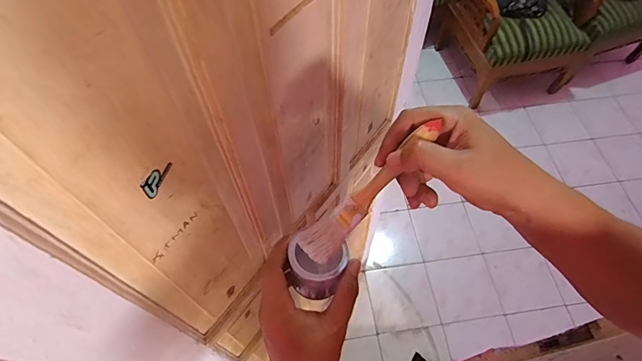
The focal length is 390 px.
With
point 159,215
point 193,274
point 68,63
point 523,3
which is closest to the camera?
point 68,63

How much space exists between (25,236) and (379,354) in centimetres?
162.0

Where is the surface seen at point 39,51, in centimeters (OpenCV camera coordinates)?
(-16.5, -7.5, 23.4)

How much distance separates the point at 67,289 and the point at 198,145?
17.4cm

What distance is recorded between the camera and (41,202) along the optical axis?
287mm

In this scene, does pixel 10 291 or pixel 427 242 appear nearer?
pixel 10 291

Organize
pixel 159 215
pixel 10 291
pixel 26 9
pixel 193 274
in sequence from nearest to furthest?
pixel 26 9, pixel 10 291, pixel 159 215, pixel 193 274

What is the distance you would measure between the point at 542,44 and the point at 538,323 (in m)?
1.50

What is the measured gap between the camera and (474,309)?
182.0 cm

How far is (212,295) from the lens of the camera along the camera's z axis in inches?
24.00

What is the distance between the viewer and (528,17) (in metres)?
2.18

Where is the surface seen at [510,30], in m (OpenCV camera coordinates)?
(1.044, -0.821, 2.143)

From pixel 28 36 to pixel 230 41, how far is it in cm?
16.9

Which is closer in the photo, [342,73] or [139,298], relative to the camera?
[139,298]

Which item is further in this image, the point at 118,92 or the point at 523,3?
the point at 523,3

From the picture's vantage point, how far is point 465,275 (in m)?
1.81

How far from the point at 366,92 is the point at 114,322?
53.3 centimetres

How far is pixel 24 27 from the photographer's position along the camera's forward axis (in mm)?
221

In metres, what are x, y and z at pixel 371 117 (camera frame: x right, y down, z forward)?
(0.109, -0.133, 0.825)

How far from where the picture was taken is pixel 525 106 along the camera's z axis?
2518mm

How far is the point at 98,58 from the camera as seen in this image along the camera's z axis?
0.27 metres

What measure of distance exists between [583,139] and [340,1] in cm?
238.1

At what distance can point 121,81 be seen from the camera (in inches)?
11.40
